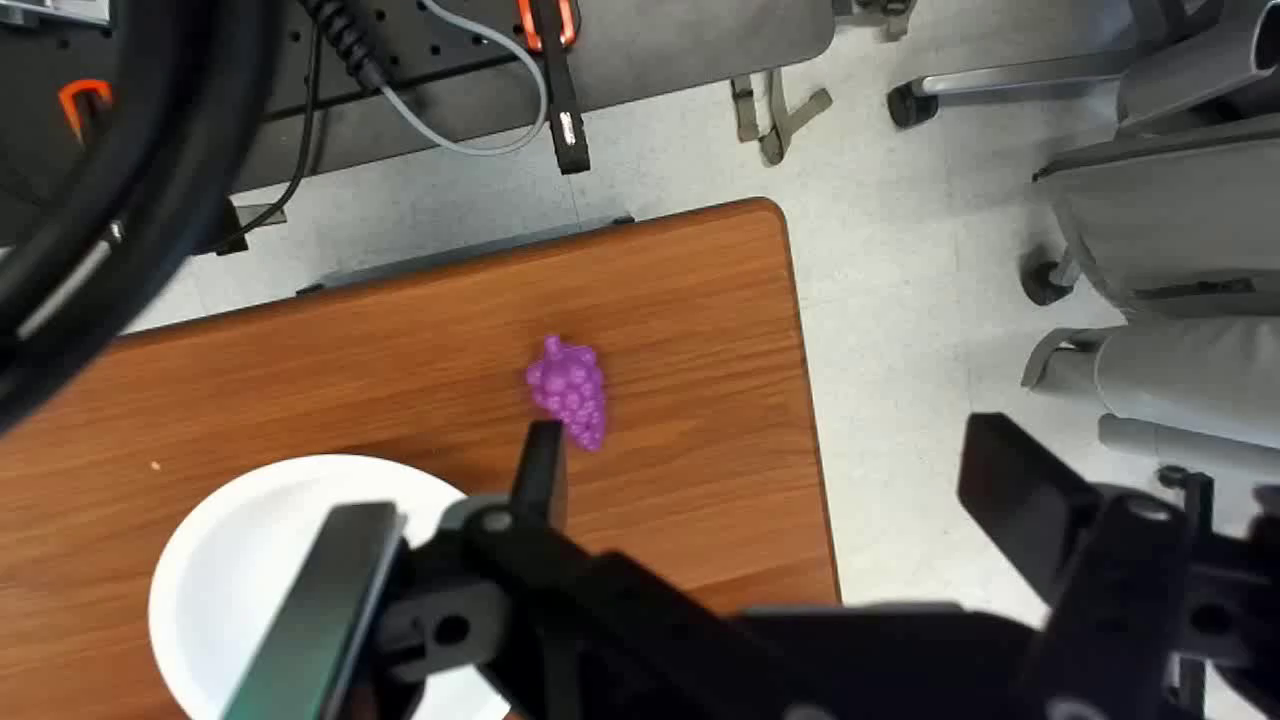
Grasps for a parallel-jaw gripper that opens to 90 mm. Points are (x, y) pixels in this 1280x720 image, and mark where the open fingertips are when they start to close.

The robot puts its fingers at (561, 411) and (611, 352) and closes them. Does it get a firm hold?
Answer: Yes

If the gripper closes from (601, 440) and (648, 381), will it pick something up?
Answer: No

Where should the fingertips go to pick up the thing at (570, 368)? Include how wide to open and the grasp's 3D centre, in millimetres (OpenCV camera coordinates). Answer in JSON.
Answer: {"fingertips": [[549, 427], [600, 323]], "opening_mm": 73, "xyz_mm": [-42, 8, 446]}

